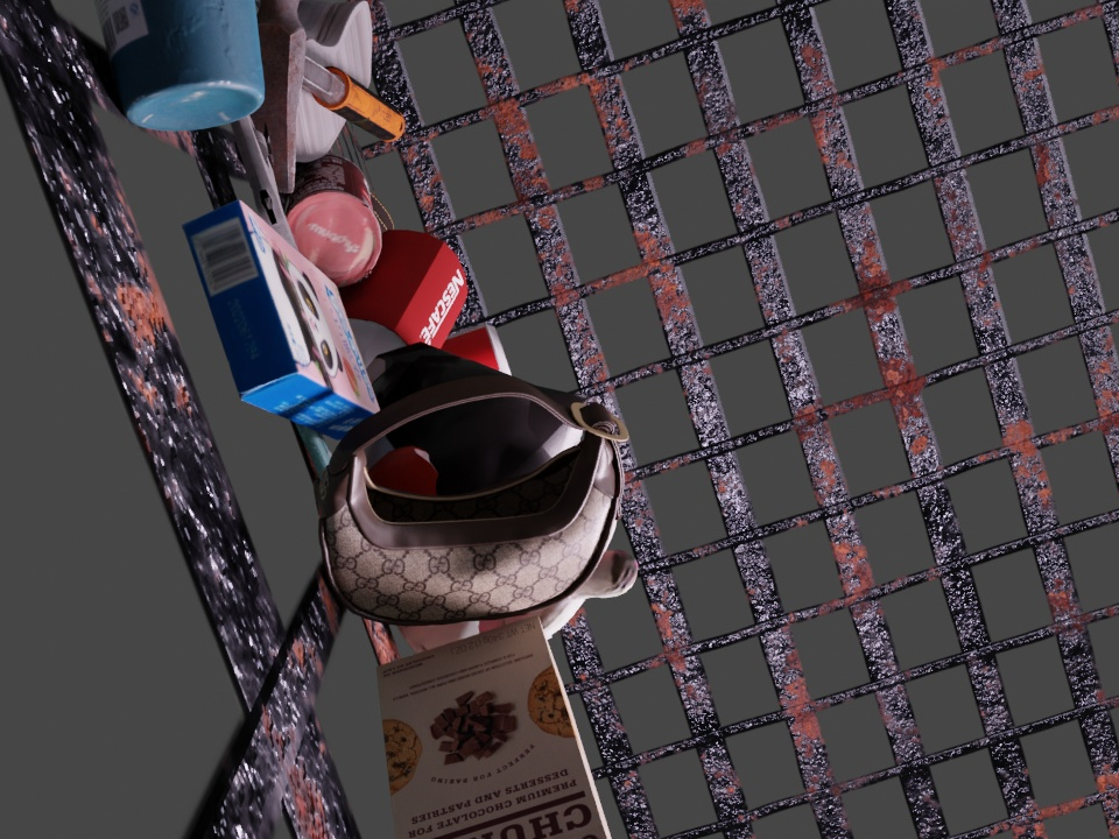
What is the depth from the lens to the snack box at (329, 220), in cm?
80.6
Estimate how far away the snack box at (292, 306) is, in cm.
54.0
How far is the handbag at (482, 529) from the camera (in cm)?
55.2
